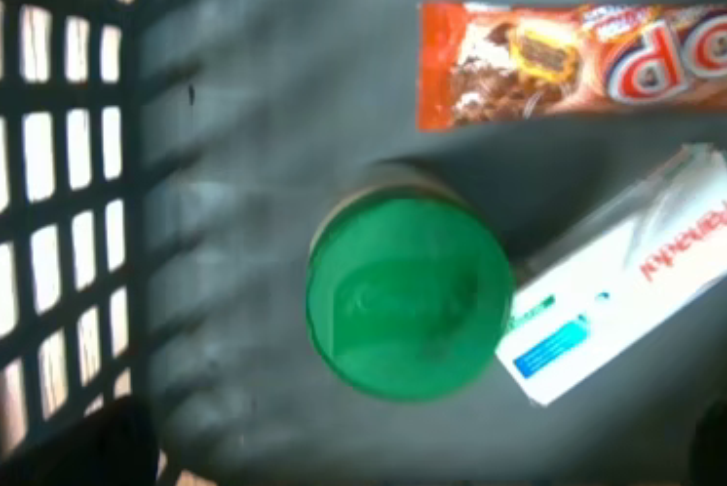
(1) On which side of the packet at (591, 59), left or right as the camera sees it, should a brace go so it doesn't tip when the gripper pulls it sideways?
Solution: left
(2) Which direction, left or right, do you sweep the packet at (591, 59) to get it closer to the gripper, as the camera sees it?
Solution: left
